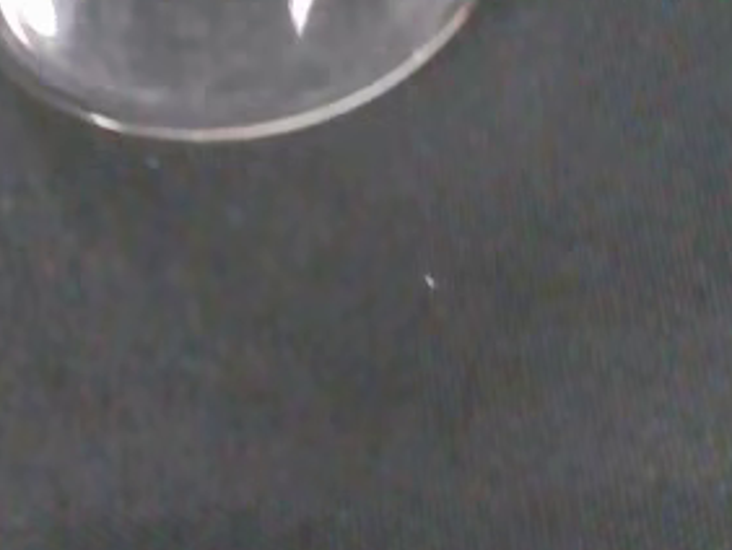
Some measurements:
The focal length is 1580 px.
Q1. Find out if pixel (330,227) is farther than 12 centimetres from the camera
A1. yes

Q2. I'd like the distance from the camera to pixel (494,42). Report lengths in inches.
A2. 6.7 inches

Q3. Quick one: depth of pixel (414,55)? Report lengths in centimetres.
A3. 16.7 centimetres

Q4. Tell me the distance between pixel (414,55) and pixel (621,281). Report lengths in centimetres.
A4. 3.3 centimetres

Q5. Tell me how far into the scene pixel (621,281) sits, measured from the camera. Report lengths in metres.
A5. 0.157 metres

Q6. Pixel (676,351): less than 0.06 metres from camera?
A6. no

